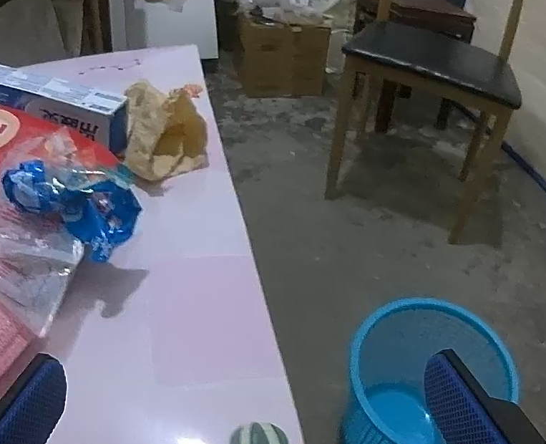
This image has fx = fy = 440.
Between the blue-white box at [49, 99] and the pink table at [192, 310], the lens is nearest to the pink table.
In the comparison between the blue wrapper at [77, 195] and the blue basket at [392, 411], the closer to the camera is the blue wrapper.
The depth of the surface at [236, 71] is 1684 mm.
